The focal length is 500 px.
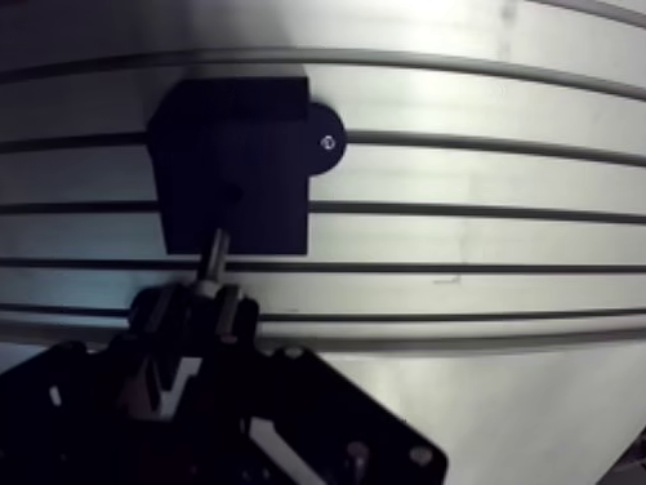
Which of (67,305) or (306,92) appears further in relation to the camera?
(67,305)

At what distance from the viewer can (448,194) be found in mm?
318

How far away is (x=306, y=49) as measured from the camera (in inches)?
10.45

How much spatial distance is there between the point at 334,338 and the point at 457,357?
0.11 meters

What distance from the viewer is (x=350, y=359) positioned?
0.40 meters

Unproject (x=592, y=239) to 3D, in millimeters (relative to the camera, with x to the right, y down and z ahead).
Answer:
(210, -4, 344)

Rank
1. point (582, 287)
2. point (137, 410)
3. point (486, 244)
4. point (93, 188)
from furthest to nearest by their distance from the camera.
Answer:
point (582, 287)
point (486, 244)
point (93, 188)
point (137, 410)

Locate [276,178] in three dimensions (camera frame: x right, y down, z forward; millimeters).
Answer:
(-22, -30, 229)

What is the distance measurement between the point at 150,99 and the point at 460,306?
0.892 ft

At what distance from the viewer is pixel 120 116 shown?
276 mm

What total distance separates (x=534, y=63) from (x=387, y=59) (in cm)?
9.1

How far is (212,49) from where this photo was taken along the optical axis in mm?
260

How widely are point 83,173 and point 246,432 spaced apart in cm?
26.0

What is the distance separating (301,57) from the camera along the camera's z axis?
26.8 centimetres

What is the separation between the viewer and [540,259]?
13.93 inches

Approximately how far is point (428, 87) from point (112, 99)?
18.8 centimetres

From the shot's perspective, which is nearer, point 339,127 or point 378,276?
point 339,127

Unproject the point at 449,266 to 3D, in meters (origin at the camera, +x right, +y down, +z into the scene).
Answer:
(0.093, 0.017, 0.357)

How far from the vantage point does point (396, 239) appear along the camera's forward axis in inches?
13.34

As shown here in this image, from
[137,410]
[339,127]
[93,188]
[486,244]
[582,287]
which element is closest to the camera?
[137,410]

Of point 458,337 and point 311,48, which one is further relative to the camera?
point 458,337

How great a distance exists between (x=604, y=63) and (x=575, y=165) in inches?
2.93

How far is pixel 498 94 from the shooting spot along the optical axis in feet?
0.91
